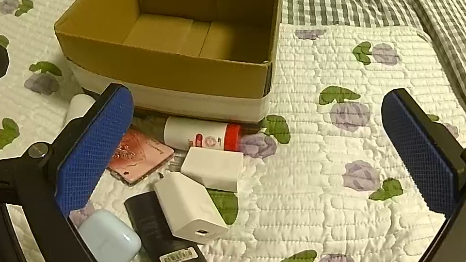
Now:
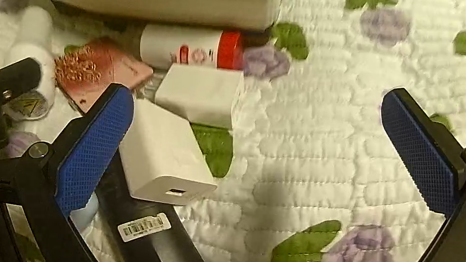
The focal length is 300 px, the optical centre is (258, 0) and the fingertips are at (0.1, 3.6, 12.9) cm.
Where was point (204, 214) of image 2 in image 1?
[219, 249]
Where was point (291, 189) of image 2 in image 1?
[280, 230]
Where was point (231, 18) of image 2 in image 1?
[233, 116]
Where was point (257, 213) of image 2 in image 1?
[257, 246]
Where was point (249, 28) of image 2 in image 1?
[246, 122]
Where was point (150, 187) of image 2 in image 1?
[185, 228]
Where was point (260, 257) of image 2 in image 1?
out of view
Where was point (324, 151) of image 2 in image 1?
[302, 205]
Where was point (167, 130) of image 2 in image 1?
[193, 191]
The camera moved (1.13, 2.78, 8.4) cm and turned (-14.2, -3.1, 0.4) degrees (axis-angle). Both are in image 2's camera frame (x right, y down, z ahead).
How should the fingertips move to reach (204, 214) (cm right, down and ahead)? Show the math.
Same point in image 1: (219, 249)
Lens distortion: too large to triangulate
Depth by eye ≈ 13.4 cm
Right of the camera ≈ -3.0 cm
Down from the camera ≈ 11.9 cm
Offset = (right, down, depth) - fingertips = (-3.0, 11.9, 13.4) - (0.1, 3.6, 12.9) = (-3.1, 8.3, 0.5) cm
Between the fingers? no
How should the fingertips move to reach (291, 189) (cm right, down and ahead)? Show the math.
Same point in image 1: (280, 230)
Lens distortion: too large to triangulate
Depth by eye ≈ 14.2 cm
Right of the camera ≈ 1.8 cm
Down from the camera ≈ 10.5 cm
Offset = (right, down, depth) - fingertips = (1.8, 10.5, 14.2) - (0.1, 3.6, 12.9) = (1.7, 6.9, 1.3) cm
Between the fingers? no
